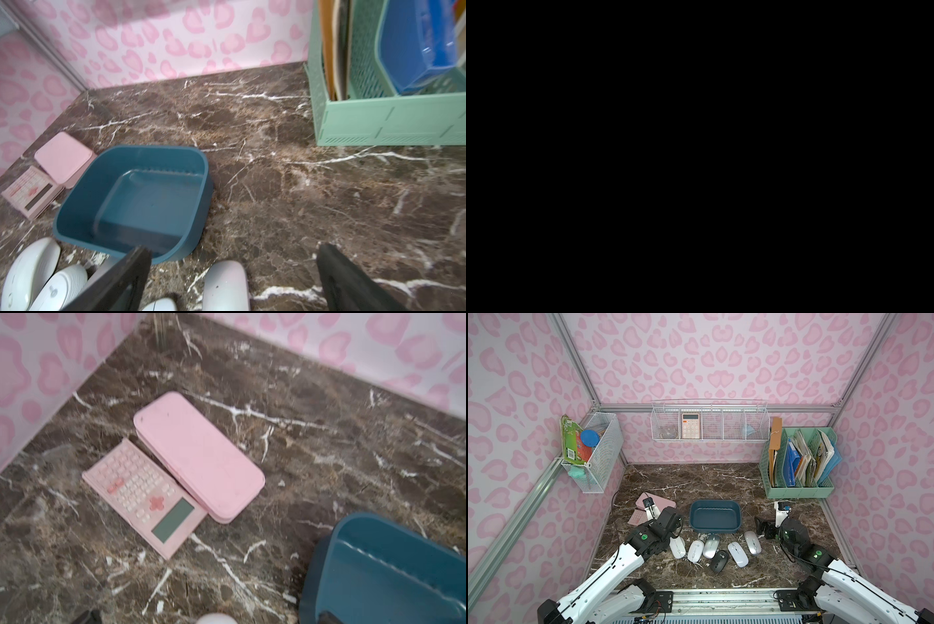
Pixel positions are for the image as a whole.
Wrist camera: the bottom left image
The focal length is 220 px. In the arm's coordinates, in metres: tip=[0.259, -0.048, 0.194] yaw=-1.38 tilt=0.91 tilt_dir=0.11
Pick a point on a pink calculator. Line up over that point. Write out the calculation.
Pink calculator: at (143, 497)
Spot straight below the gripper: (190, 613)
Offset right in the image ≈ -0.068 m
Offset up in the image ≈ 0.128 m
Image right, in the arm's axes = (cos(yaw), sin(yaw)) = (cos(-1.38), sin(-1.38)) = (0.190, -0.982)
Image up, in the arm's axes = (-sin(yaw), cos(yaw)) = (0.982, 0.190)
Move = offset right × image right + offset up × image up = -0.068 × (0.190, -0.982) + 0.128 × (0.982, 0.190) = (0.113, 0.091) m
Goal = tip + move = (0.259, -0.048) + (0.113, 0.091) = (0.372, 0.043) m
Distance to move = √(0.113² + 0.091²) = 0.145 m
Lined up before the move (within 0.02 m)? 0.145 ≥ 0.02, so no
